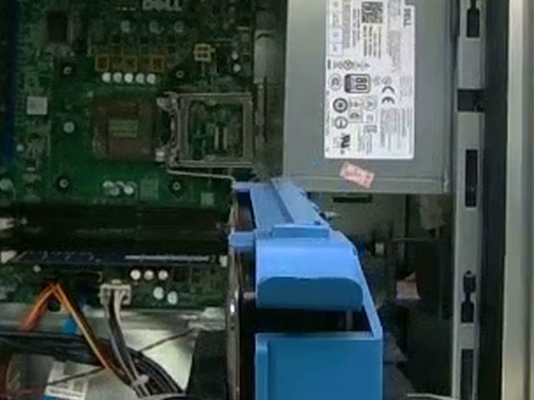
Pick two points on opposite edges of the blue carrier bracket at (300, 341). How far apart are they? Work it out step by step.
True size: about 2.1 cm
Opposite edges: (255, 346), (382, 334)
Size in pixels = sqrt((382 - 255)^2 + (346 - 334)^2) = 128 px
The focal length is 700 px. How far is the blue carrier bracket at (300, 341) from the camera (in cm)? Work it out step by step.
Depth = focal length * true size / size in pixels = 700 * 2.1 / 128 = 11.5 cm
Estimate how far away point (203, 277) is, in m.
0.466
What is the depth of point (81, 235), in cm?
45.6
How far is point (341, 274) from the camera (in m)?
0.113
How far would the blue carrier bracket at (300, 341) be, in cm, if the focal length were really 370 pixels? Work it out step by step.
Depth = focal length * true size / size in pixels = 370 * 2.1 / 128 = 6.1 cm
